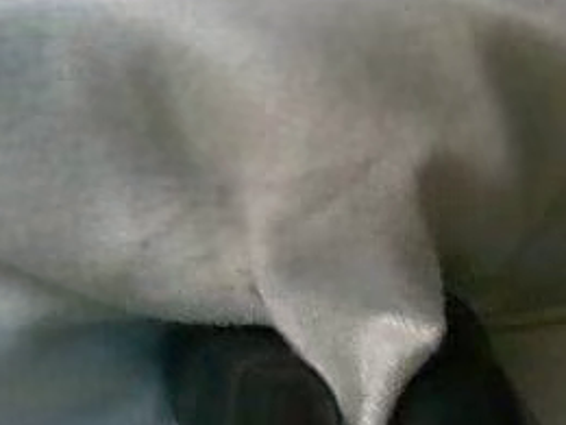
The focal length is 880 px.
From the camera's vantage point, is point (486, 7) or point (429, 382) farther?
point (486, 7)

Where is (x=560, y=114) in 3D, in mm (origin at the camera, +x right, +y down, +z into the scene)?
(31, -11, 102)

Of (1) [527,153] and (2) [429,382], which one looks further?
(1) [527,153]

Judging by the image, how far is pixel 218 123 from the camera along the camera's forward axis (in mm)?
76

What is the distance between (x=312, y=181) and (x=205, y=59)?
0.014 meters

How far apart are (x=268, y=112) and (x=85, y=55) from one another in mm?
16

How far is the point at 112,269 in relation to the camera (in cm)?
7.7

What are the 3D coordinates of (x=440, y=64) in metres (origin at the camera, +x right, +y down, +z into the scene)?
(0.015, -0.014, 0.088)

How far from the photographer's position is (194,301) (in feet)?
0.249

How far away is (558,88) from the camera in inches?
4.01

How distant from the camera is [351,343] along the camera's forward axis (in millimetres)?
71

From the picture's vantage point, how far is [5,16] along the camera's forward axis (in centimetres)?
7.6

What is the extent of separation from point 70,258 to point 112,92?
15 mm

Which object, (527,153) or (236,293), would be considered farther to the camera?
(527,153)

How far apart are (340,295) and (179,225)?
15 mm

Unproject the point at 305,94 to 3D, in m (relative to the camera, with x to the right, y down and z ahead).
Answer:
(0.002, -0.010, 0.076)

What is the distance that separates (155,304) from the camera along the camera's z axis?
0.077 metres

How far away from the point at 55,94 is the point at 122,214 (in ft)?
0.038

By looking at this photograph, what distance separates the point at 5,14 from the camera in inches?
2.98

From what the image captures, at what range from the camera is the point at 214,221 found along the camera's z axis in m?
0.076
